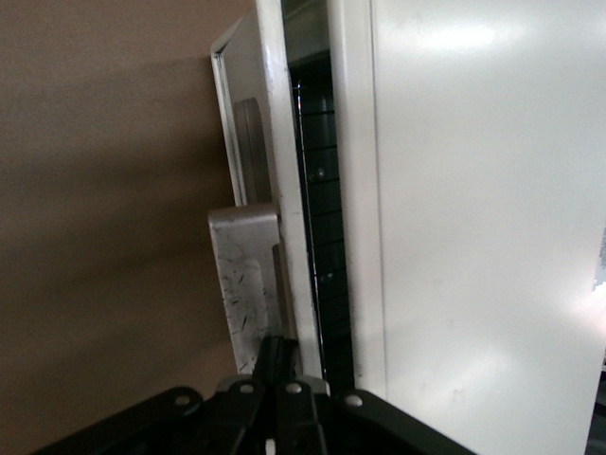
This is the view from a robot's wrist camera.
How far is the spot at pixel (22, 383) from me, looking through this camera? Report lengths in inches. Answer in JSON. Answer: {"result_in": 11.1}
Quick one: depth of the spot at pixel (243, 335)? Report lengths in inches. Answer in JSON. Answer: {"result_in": 6.1}
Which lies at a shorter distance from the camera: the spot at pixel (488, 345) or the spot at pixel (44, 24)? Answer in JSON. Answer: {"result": "spot at pixel (488, 345)"}
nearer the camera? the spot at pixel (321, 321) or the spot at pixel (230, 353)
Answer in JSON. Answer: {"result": "spot at pixel (321, 321)"}
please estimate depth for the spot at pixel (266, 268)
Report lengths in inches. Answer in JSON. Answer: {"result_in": 5.8}
